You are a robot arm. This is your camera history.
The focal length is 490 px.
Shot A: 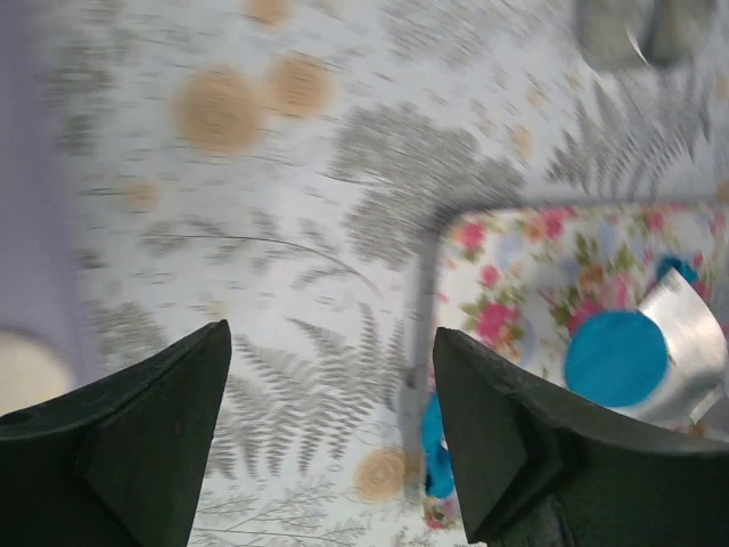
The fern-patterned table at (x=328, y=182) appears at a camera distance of 254 mm.
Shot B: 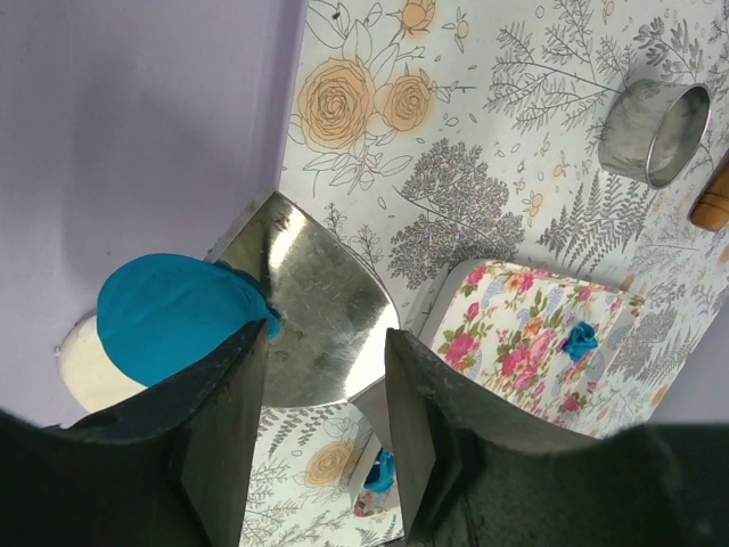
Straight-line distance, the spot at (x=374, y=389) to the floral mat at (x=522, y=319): 252 mm.
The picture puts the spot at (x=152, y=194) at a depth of 184 mm.
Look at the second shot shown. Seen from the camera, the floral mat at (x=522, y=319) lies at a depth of 393 mm.
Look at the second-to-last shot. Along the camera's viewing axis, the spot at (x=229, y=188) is 233 mm out.
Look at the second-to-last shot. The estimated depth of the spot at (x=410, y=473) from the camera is 327 mm.
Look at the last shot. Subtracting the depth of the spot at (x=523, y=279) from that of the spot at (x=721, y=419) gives 350 mm.
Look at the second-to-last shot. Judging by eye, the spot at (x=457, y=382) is 124 mm from the camera.
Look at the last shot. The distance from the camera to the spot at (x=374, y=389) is 172 mm.
